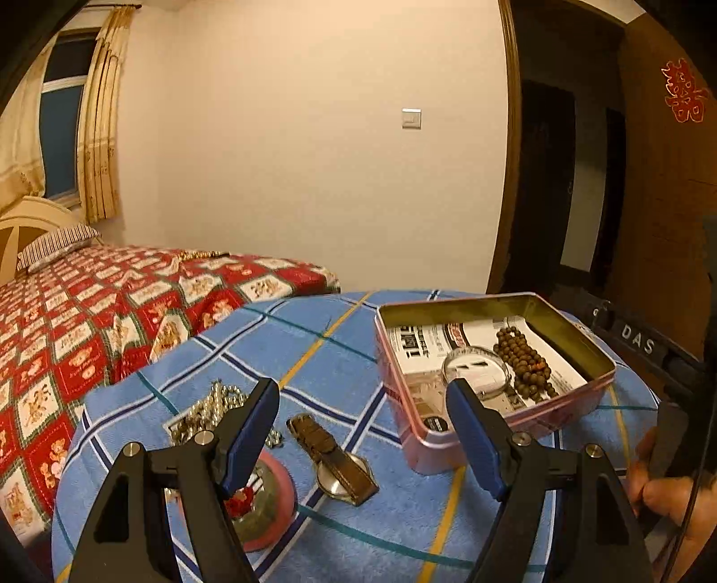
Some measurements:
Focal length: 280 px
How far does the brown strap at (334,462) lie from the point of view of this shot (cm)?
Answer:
14.9 centimeters.
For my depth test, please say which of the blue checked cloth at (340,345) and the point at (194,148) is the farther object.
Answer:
The point at (194,148).
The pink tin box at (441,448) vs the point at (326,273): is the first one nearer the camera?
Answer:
Yep.
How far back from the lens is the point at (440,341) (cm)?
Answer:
27.1 centimeters.
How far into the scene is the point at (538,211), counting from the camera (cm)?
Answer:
217.8 centimeters.
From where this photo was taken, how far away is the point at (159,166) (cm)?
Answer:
147.7 centimeters.
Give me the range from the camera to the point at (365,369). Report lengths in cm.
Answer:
24.4 centimeters.
